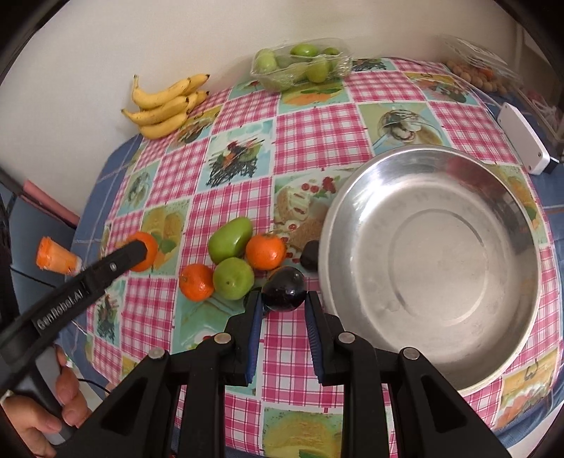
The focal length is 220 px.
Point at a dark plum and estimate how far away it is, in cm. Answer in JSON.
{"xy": [283, 289], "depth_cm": 11.2}
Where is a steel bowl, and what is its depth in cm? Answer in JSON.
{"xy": [430, 261], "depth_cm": 16.7}
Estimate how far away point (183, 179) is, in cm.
32.3
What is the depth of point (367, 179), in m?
0.188
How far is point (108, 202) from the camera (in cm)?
42.2
